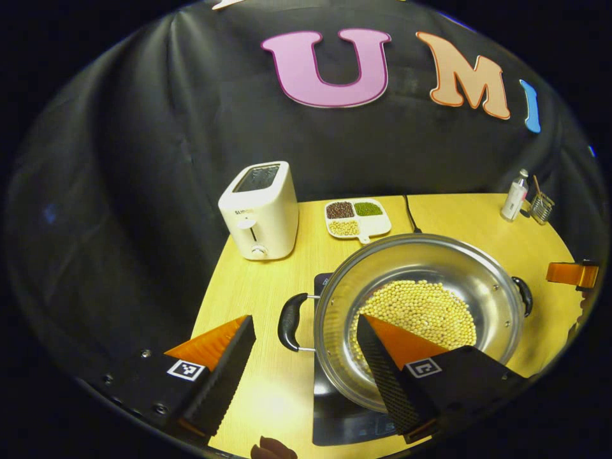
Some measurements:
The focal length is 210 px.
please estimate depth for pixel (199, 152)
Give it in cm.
Maybe 49 cm.
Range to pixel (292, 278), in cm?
37 cm.
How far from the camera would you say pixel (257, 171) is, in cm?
47 cm.
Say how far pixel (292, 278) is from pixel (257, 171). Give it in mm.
Approximately 299 mm.
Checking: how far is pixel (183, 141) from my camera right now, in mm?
456 mm, roughly.
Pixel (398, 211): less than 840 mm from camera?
Yes.
